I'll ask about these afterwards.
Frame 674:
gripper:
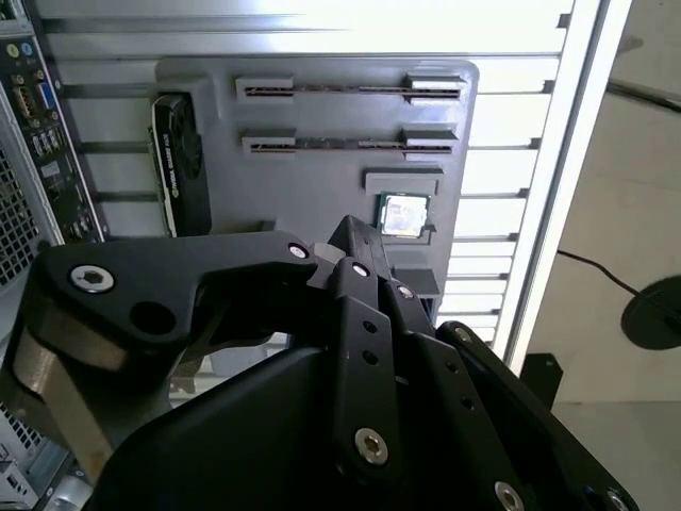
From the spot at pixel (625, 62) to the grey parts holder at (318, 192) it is 1.00m.
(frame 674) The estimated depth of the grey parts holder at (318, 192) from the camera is 0.32m.
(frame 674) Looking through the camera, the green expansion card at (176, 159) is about 0.23m away.
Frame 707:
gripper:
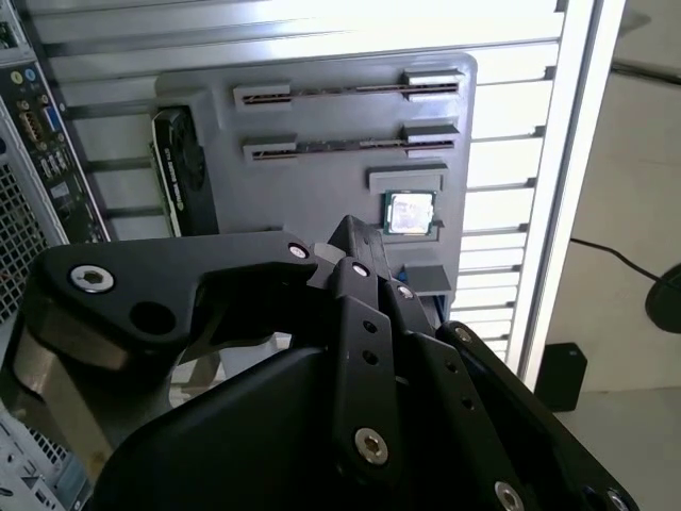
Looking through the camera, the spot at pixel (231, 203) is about 0.32m away.
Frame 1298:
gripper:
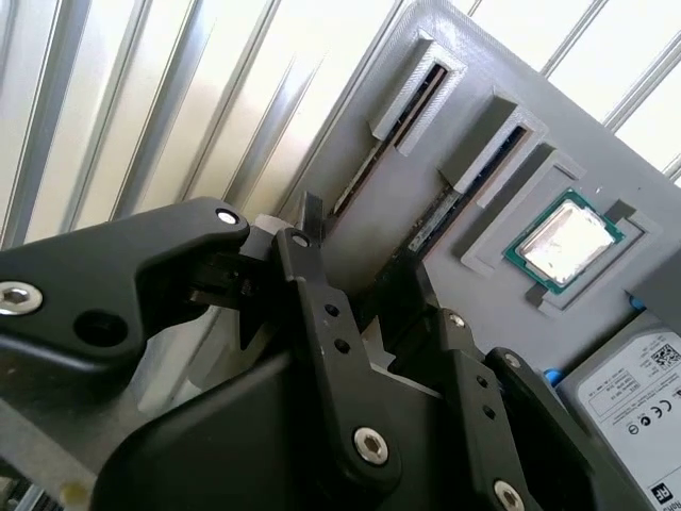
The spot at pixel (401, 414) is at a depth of 0.08m.
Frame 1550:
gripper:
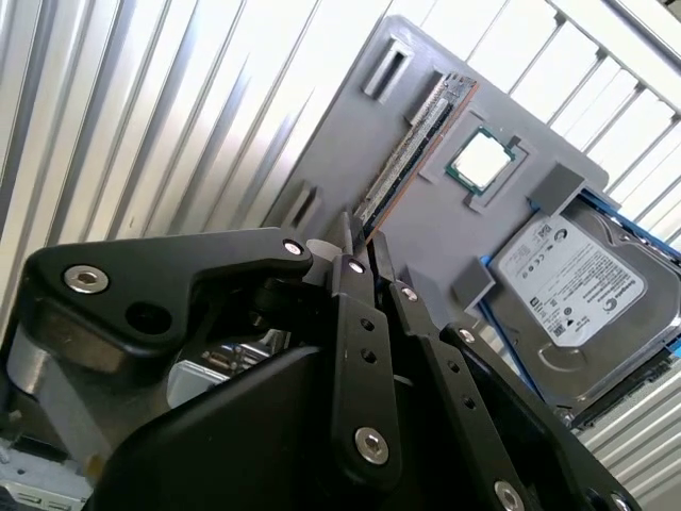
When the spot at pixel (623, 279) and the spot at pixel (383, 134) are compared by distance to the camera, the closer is the spot at pixel (623, 279).
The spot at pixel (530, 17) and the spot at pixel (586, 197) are 0.12m apart.
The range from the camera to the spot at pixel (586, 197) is 0.28m.
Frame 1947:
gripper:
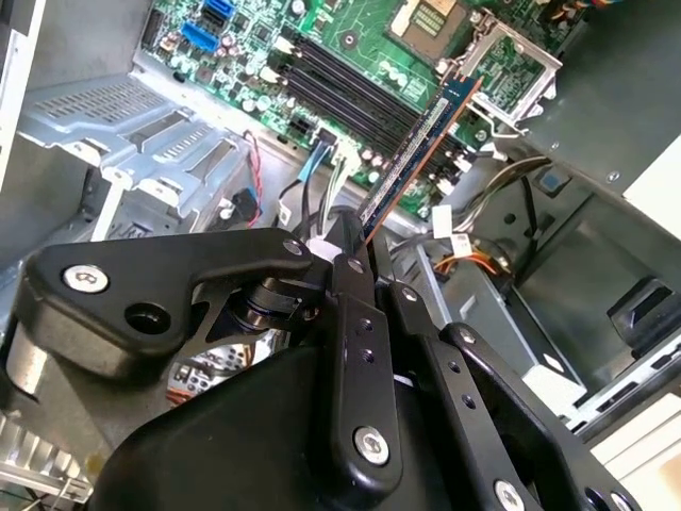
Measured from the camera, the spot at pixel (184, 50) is 0.28m away.
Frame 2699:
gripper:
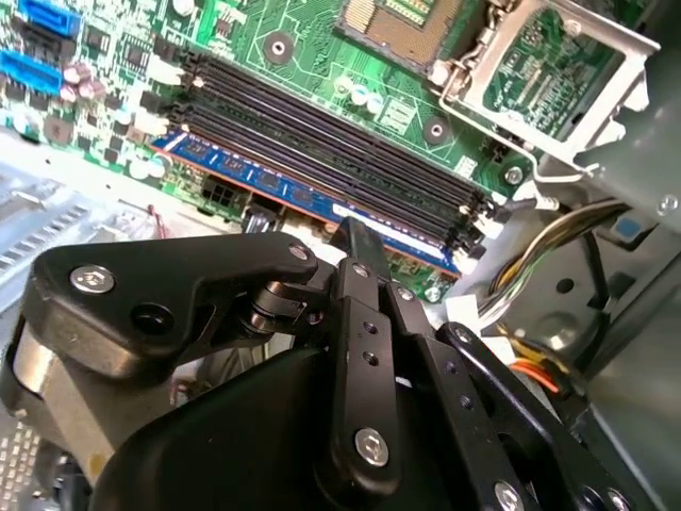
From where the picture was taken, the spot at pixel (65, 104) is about 0.18m away.
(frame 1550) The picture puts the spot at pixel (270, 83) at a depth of 0.28m.
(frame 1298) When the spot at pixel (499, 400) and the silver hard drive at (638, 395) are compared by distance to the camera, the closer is the spot at pixel (499, 400).
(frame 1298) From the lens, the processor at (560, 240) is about 0.18m away.
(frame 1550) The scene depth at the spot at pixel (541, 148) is 0.30m.
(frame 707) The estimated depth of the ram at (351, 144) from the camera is 0.30m.
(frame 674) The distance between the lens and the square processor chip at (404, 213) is 0.32m.
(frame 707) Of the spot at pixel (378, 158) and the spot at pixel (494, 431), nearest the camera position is the spot at pixel (494, 431).
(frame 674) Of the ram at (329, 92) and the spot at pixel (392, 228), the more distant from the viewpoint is the spot at pixel (392, 228).
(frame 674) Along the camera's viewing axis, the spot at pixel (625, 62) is 0.95m out.
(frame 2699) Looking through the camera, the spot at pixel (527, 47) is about 0.17m away.
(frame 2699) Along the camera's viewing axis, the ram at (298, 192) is 0.17m out.
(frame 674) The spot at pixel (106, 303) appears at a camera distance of 0.07m.
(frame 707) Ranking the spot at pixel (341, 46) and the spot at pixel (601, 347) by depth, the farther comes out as the spot at pixel (601, 347).
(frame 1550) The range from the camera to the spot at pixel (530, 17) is 0.27m.
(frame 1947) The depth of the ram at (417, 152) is 0.14m.
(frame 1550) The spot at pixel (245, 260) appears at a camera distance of 0.09m.
